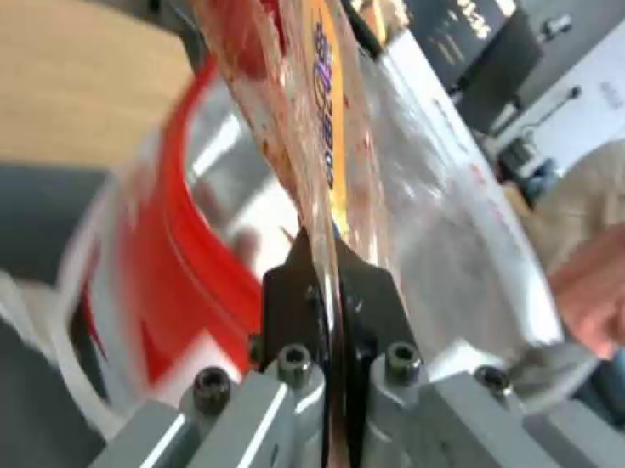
Seen from the camera, the spot at (183, 118) lies at a depth of 0.218 m.
Along the camera's viewing axis, the spot at (577, 296) is 1.535 m out.
The distance from the camera to the spot at (173, 284) comes out to 0.202 m.
